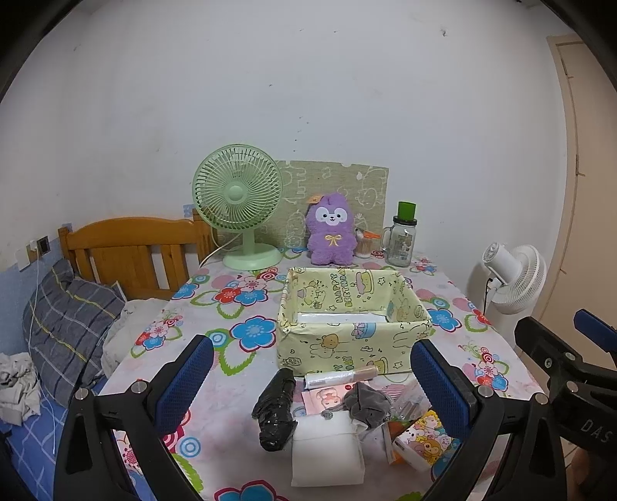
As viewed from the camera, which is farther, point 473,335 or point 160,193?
point 160,193

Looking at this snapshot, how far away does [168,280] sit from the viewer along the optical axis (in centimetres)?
80.2

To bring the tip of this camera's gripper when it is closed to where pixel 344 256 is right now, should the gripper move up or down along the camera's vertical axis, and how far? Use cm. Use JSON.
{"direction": "up", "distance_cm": 7.2}

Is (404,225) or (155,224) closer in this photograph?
(404,225)

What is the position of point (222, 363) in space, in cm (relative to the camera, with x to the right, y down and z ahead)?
(-13.3, 14.2, 31.9)

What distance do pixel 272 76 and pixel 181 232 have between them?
600 mm

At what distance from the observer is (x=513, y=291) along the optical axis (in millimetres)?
622

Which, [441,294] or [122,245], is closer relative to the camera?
[441,294]

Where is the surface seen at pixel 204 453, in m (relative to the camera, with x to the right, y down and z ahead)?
(-0.118, 0.205, 0.184)

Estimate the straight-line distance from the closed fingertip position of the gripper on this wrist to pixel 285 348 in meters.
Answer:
0.16

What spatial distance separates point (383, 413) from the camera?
20.6 cm

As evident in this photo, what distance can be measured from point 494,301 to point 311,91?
96.8cm

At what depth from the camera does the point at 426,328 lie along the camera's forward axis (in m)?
0.27

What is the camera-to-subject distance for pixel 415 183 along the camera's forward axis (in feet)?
2.31

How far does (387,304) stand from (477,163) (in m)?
0.71

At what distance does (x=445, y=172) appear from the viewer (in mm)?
684

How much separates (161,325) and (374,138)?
75.9 centimetres

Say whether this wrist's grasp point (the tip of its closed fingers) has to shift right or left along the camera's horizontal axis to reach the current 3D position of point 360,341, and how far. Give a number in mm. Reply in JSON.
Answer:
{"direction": "right", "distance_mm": 59}

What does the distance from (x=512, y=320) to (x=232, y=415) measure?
4.811 feet

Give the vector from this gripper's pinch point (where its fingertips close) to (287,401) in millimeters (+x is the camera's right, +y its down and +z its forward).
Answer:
(-25, 110, 100)

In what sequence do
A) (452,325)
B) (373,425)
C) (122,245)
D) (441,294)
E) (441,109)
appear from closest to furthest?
1. (373,425)
2. (452,325)
3. (441,294)
4. (441,109)
5. (122,245)

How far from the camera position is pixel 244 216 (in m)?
0.53

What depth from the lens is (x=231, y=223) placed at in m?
0.54

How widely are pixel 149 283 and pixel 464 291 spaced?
1330 millimetres

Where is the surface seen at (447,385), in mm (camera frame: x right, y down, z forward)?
(51, 44, 71)

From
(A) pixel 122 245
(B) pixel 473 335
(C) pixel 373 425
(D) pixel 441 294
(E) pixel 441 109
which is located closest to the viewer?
(C) pixel 373 425

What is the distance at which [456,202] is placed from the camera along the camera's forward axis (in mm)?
727
